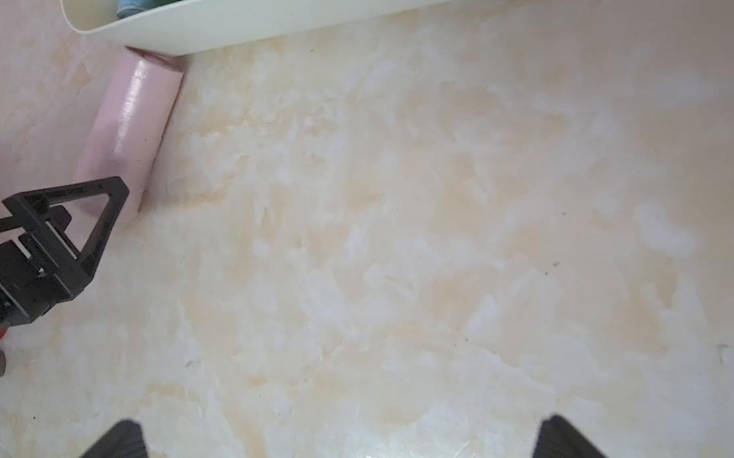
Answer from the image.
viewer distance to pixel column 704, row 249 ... 19.8 cm.
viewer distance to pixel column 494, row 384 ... 23.8 cm.
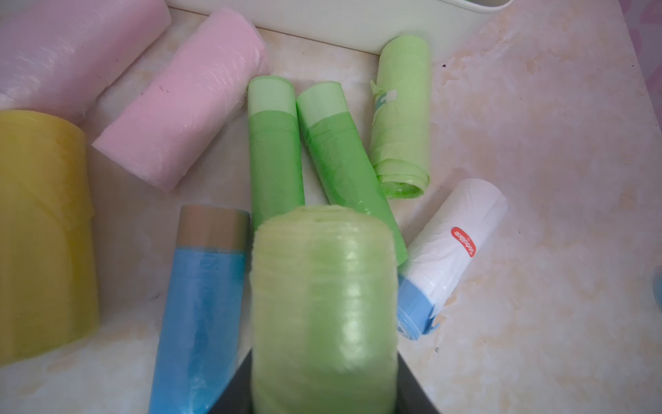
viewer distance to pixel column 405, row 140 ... 18.5 cm.
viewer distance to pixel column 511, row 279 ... 24.1 cm.
